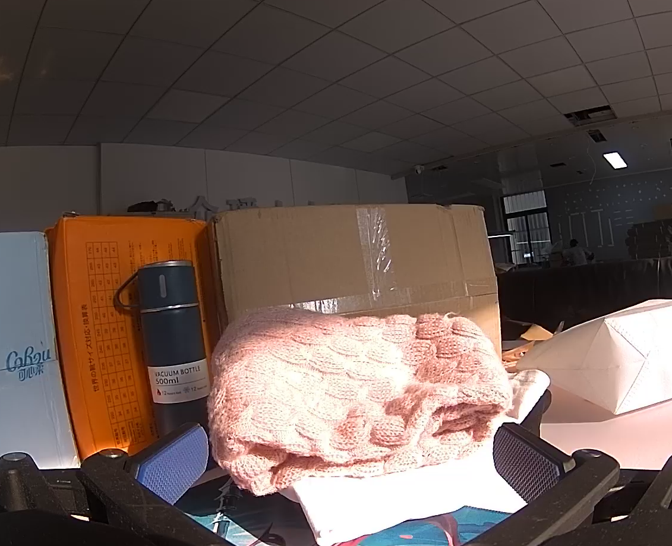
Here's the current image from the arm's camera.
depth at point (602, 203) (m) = 6.1
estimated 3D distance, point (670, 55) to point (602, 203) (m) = 3.8
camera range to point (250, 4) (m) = 2.3
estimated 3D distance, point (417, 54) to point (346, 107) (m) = 1.1
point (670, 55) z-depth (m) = 2.6
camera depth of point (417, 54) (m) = 3.1
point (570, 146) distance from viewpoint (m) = 5.3
